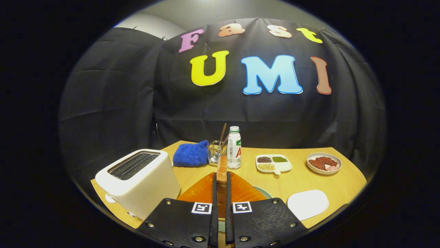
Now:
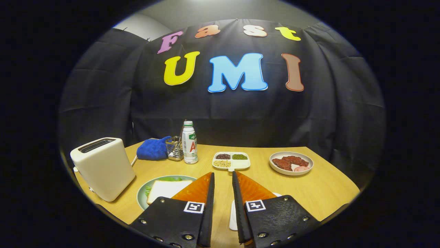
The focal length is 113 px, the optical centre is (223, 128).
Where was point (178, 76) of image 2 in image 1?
[208, 76]
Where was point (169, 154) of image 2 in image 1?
[210, 160]
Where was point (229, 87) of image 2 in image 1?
[265, 90]
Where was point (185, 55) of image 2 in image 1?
[213, 55]
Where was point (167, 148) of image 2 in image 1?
[208, 154]
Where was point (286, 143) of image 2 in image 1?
[316, 144]
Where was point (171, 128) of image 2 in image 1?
[203, 131]
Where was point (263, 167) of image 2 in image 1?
[302, 168]
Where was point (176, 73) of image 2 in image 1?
[206, 73]
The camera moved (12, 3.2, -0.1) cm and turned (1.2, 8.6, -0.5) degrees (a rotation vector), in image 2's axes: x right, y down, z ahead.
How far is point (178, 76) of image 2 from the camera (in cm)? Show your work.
In image 1: (208, 76)
Lens distortion: too large to triangulate
Depth ~ 68.4 cm
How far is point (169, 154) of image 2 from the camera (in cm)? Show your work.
In image 1: (210, 160)
Lens distortion: too large to triangulate
Depth ~ 46.3 cm
